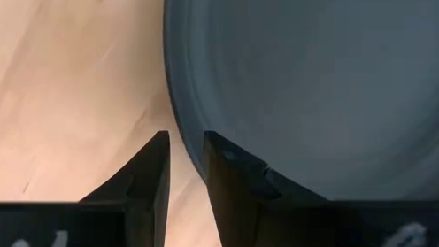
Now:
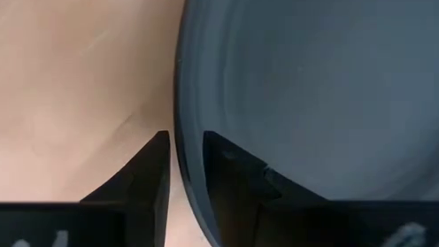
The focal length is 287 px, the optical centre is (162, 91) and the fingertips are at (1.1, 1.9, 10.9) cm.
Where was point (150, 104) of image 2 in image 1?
[158, 99]
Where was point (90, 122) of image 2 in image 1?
[113, 122]
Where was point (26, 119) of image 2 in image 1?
[61, 128]
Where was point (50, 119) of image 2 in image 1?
[79, 125]
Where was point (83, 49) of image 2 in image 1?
[96, 64]
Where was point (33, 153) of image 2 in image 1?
[71, 155]
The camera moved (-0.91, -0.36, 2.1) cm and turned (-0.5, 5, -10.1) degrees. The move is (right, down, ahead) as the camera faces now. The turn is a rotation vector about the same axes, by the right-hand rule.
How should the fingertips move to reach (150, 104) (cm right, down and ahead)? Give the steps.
Match in image 1: (158, 99)
Lens distortion: small
Without the rotation = (158, 99) rotated by (0.5, -5, 10.1) degrees = (132, 94)
Disparity in x = 132 − 150 = -18 px
Pixels from centre = 132 − 162 = -30 px
Depth = (focal length × move right − pixels from centre × move ahead) / disparity = (287 × (-0.91) − (-30) × 2.1) / (-18) = (-261.17 − (-63)) / (-18) = -198.17 / (-18) = 11.0 cm
Right of the camera = (x − centre x) × depth / focal length = (150 − 162) × 11.0 / 287 = -0.5 cm
Down from the camera = (y − centre y) × depth / focal length = (104 − 91) × 11.0 / 287 = 0.5 cm
From the fingertips = (right, down, depth) − fingertips = (-0.5, 0.5, 11.0) − (1.1, 1.9, 10.9) = (-1.6, -1.4, 0.1) cm
Would closing now pinch that exact spot? maybe
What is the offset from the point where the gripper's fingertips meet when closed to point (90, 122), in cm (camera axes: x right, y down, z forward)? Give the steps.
Match in image 1: (113, 122)
Lens distortion: small
Without the rotation = (113, 122) rotated by (0.5, -5, 10.1) degrees = (82, 109)
Disparity in y = 109 − 122 = -13 px
Pixels from centre = 109 − 91 = 18 px
Depth = (focal length × move down − pixels from centre × move ahead) / disparity = (287 × (-0.36) − 18 × 2.1) / (-13) = (-103.32 − 37.8) / (-13) = -141.12 / (-13) = 10.9 cm
Right of the camera = (x − centre x) × depth / focal length = (90 − 162) × 10.9 / 287 = -2.7 cm
Down from the camera = (y − centre y) × depth / focal length = (122 − 91) × 10.9 / 287 = 1.2 cm
From the fingertips = (right, down, depth) − fingertips = (-2.7, 1.2, 10.9) − (1.1, 1.9, 10.9) = (-3.8, -0.7, 0.0) cm
Would closing now pinch that exact spot? maybe
